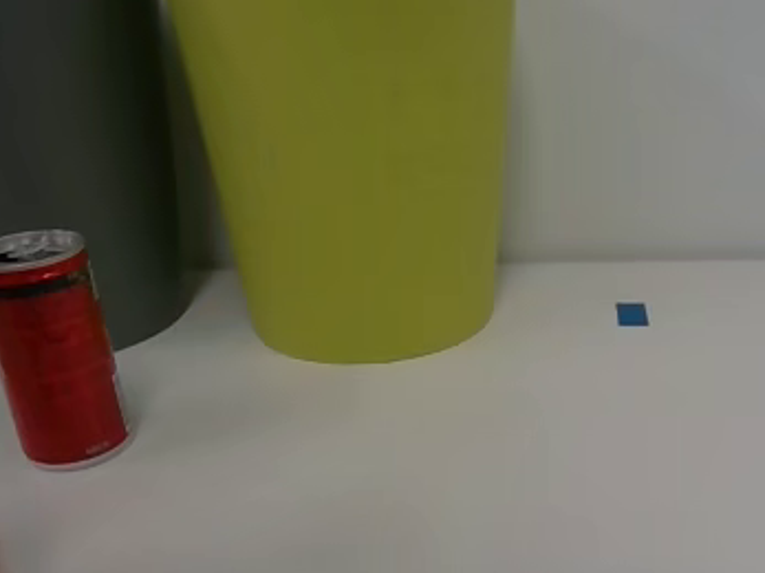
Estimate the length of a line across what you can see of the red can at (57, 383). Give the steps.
Actual size: about 11.3 cm
Edge pixels: (18, 235), (79, 467)
Size in pixels = sqrt((79 - 18)^2 + (467 - 235)^2) = 240 px
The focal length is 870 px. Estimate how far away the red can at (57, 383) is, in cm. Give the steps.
Distance from the camera = focal length * actual size / size in pixels = 870 * 11.3 / 240 = 41.0 cm
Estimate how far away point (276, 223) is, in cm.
47.5
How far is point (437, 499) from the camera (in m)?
0.389
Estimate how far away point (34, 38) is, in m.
0.437
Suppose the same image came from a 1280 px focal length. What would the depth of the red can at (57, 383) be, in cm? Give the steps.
Distance from the camera = focal length * actual size / size in pixels = 1280 * 11.3 / 240 = 60.3 cm
